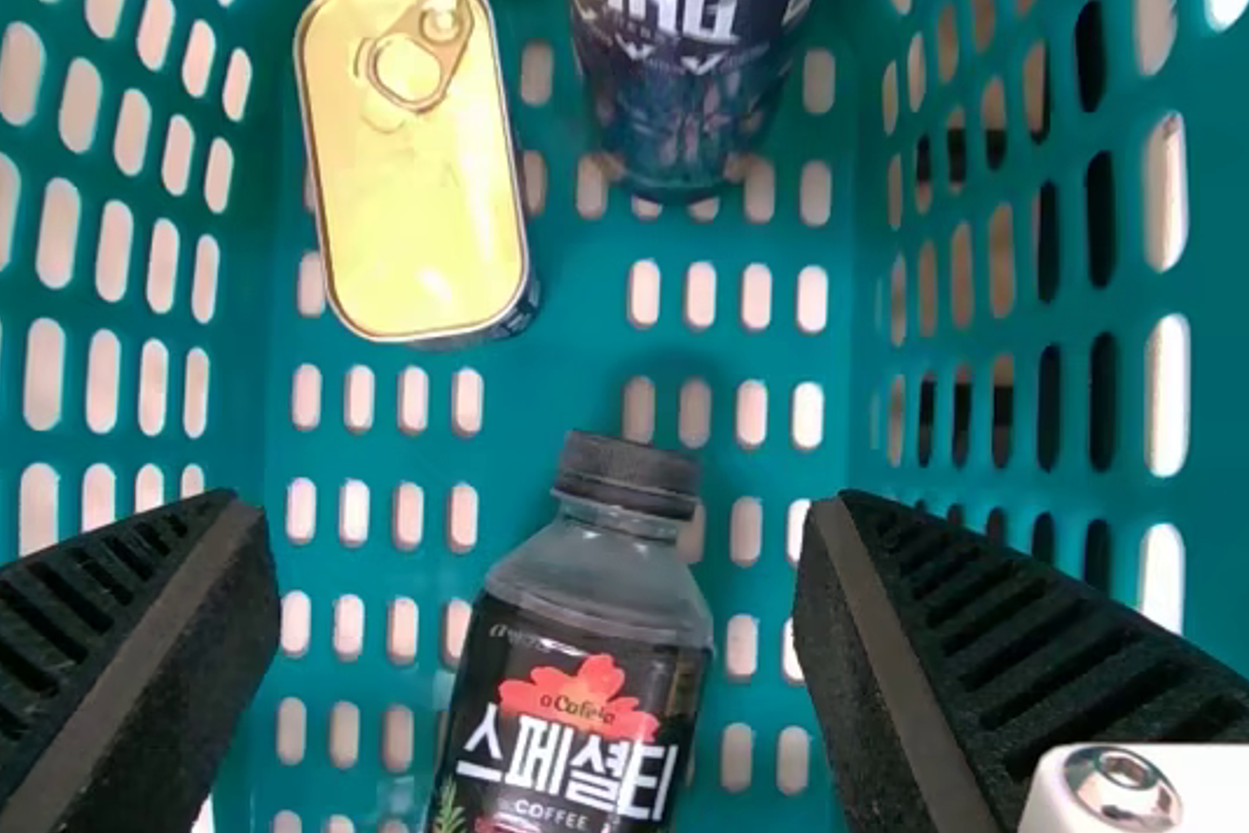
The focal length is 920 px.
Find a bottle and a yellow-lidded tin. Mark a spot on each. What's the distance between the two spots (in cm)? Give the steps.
Bottle: at (562, 768), depth ≈ 22.4 cm
Yellow-lidded tin: at (415, 155), depth ≈ 24.7 cm
Difference across the image ≈ 16.3 cm
Depth difference = 24.7 − 22.4 = 2.3 cm
Total distance = √(difference across the image² + depth difference²) = √(16.3² + 2.3²) = 16.5 cm
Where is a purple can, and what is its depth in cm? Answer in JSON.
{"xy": [700, 40], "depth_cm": 17.5}
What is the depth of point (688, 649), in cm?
23.0
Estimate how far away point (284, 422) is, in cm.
30.1
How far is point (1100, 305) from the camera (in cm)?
16.6
